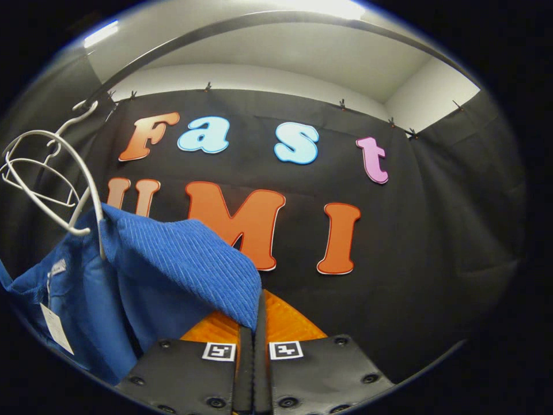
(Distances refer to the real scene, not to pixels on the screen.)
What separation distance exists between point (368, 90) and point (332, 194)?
2.008 m

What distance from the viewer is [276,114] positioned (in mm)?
834

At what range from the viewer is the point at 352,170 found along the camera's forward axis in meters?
0.762

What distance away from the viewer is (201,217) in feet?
1.903

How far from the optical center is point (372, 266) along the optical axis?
0.633 metres

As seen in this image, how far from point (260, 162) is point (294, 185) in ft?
0.540

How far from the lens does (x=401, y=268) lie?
653mm

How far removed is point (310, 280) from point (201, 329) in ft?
1.807

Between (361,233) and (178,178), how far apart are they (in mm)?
749

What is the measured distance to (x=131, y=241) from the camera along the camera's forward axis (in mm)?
105

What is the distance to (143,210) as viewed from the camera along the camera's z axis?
0.573 metres

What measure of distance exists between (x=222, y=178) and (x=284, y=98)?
28.10 inches

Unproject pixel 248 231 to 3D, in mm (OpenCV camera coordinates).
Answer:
(-89, 87, 585)

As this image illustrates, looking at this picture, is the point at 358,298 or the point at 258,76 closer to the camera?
the point at 358,298

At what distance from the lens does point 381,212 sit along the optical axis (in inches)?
28.53

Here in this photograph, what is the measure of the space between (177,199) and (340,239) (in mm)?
612

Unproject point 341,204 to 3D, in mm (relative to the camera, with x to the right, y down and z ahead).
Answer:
(251, -15, 683)

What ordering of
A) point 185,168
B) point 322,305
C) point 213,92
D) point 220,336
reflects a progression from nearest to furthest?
1. point 220,336
2. point 322,305
3. point 185,168
4. point 213,92

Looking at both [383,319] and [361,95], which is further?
[361,95]

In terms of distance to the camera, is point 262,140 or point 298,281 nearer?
point 298,281

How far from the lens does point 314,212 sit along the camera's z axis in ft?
2.119

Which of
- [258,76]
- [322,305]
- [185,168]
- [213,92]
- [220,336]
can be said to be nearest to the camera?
[220,336]

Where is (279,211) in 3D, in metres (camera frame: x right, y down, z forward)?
(0.009, 0.014, 0.626)
